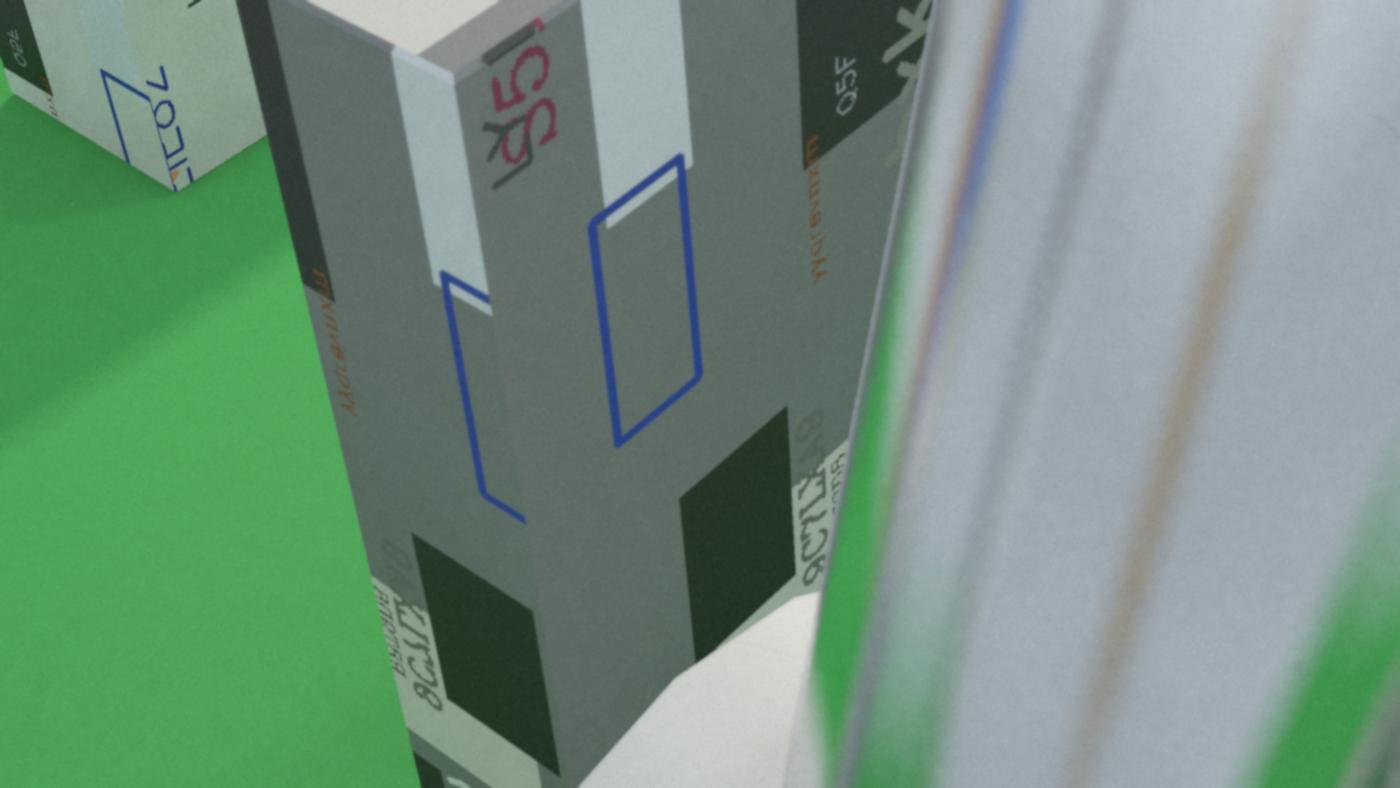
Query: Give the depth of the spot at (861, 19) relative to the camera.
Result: 0.326 m, roughly.
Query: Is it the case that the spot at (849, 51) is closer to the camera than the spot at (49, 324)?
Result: yes
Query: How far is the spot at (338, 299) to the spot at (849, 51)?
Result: 0.078 m or so.
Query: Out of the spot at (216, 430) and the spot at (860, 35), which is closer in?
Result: The spot at (860, 35), by the look of it.
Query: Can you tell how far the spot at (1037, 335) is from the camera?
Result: Somewhere near 0.167 m.
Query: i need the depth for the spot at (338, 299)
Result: I'd estimate 0.316 m.
